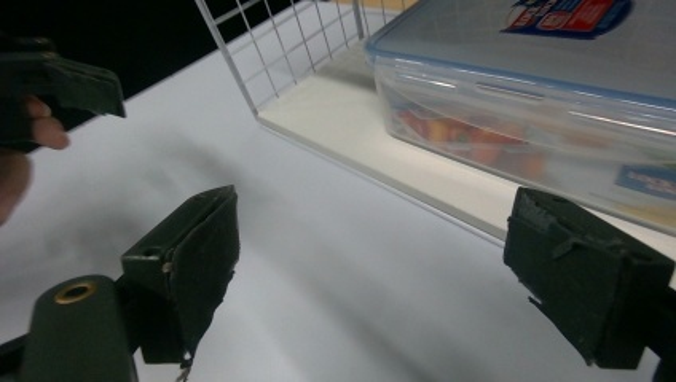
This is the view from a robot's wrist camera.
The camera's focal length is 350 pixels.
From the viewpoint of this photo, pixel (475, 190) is 0.20 meters away.
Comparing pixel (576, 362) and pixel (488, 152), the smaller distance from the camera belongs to pixel (576, 362).
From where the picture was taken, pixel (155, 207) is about 0.28 meters away.
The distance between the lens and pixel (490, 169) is 0.20 meters.
